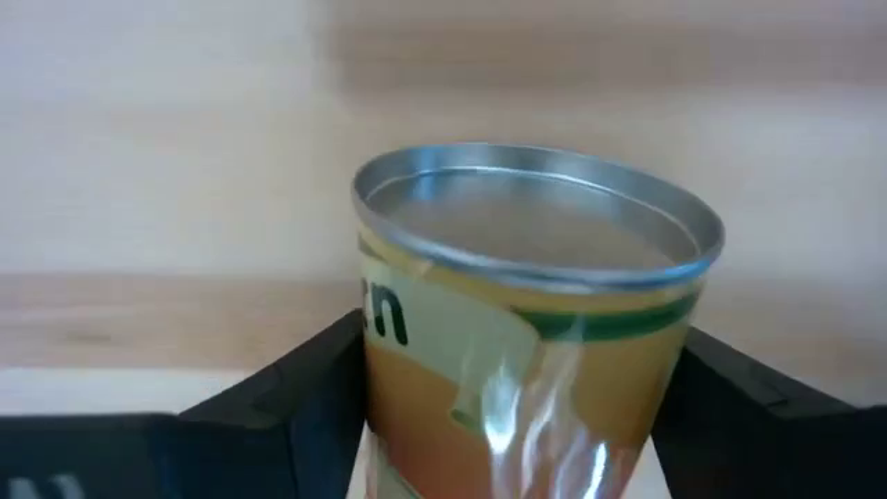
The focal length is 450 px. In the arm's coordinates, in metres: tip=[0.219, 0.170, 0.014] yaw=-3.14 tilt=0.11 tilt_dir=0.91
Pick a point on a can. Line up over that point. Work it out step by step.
Can: at (543, 352)
Spot straight below the gripper: (493, 329)
Offset right in the image ~ 0.005 m
Offset up in the image ~ 0.022 m (measured in the arm's xy plane; from this camera angle, the point appears below the landing spot)
Image right, in the arm's axes = (cos(yaw), sin(yaw)) = (cos(-3.14), sin(-3.14)) = (-1.000, -0.002)
Image up, in the arm's axes = (-sin(yaw), cos(yaw)) = (0.002, -1.000)
Move = offset right * image right + offset up * image up = 0.005 * (-1.000, -0.002) + 0.022 * (0.002, -1.000) = (-0.005, -0.022) m
New position = tip + move = (0.219, 0.170) + (-0.005, -0.022) = (0.214, 0.148) m
Length of the move = sqrt((-0.005)**2 + (-0.022)**2) = 0.023 m
Lined up to begin with (within 0.02 m)? 0.023 >= 0.02, so no
